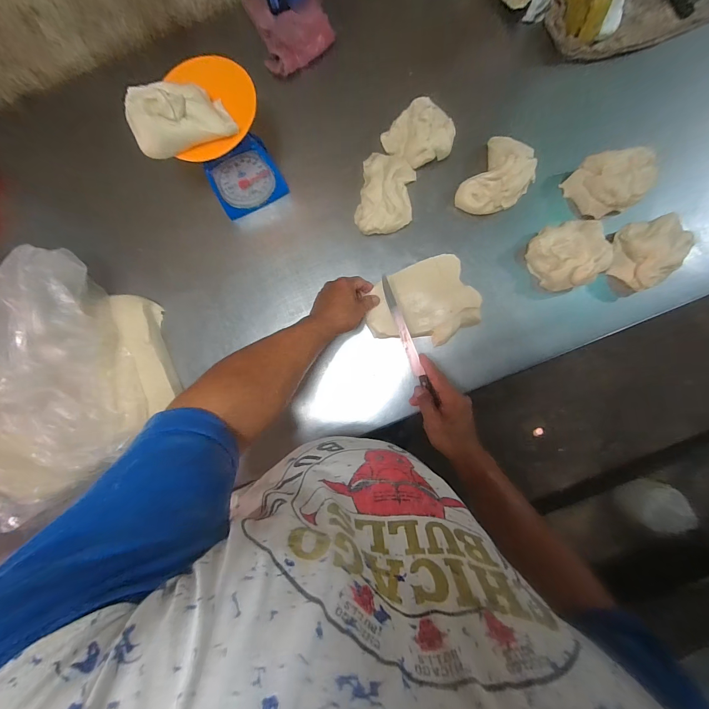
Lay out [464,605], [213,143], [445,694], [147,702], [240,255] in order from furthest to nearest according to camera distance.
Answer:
[240,255]
[213,143]
[464,605]
[445,694]
[147,702]

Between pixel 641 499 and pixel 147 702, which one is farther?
pixel 641 499

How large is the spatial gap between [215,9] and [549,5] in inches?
25.02

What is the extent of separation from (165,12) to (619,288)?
3.265ft

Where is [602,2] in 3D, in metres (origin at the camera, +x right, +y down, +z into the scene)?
(0.412, -0.585, 0.552)

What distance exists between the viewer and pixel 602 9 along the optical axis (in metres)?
0.563

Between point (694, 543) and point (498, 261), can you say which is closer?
point (498, 261)

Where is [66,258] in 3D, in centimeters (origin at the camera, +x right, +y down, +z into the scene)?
(-45.4, -15.1, 52.4)

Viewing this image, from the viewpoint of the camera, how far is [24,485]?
0.583 metres

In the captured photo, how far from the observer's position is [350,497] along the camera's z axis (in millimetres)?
315

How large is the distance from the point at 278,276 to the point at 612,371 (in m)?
1.280

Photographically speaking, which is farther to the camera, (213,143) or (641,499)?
(641,499)

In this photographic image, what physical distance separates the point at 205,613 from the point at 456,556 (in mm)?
181

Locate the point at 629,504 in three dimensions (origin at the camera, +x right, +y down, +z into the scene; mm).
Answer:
(974, 531, 1180)

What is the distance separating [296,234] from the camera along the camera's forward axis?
2.048 feet

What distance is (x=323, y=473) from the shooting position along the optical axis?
345 mm

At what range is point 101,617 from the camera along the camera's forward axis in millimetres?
145

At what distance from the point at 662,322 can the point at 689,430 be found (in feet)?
1.473

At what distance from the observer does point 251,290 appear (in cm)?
62.4

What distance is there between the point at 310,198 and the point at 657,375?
155.7cm

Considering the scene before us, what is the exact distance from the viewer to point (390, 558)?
25.1 cm

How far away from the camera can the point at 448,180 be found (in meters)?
0.614

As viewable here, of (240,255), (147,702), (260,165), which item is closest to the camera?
(147,702)
